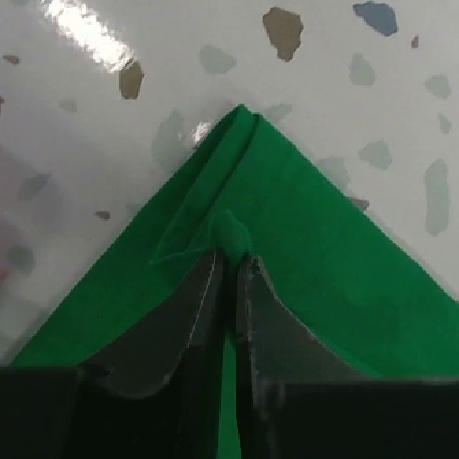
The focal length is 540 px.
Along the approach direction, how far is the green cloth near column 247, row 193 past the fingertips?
about 48 millimetres
